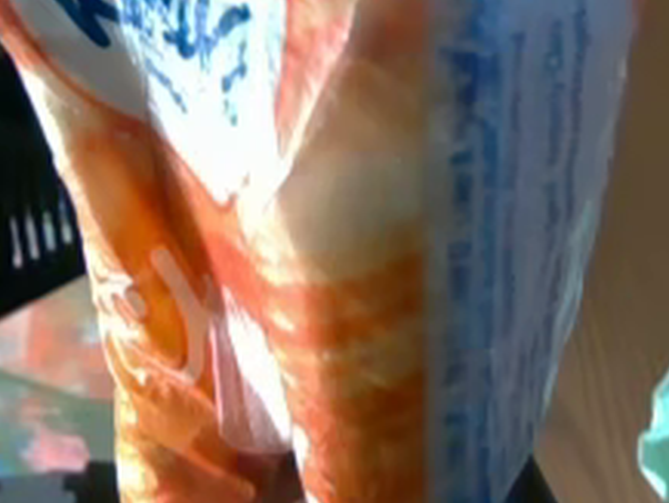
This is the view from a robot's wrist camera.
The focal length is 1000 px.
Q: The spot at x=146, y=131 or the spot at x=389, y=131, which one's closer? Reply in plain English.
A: Comparing how far the spot at x=389, y=131 and the spot at x=146, y=131 are from the camera, the nearer is the spot at x=389, y=131.
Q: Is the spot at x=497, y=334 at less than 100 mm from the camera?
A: Yes.
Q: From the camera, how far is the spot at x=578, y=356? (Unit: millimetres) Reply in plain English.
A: The spot at x=578, y=356 lies at roughly 414 mm from the camera.
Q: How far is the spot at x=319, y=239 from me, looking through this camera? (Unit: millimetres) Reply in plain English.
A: The spot at x=319, y=239 has a depth from the camera of 68 mm.
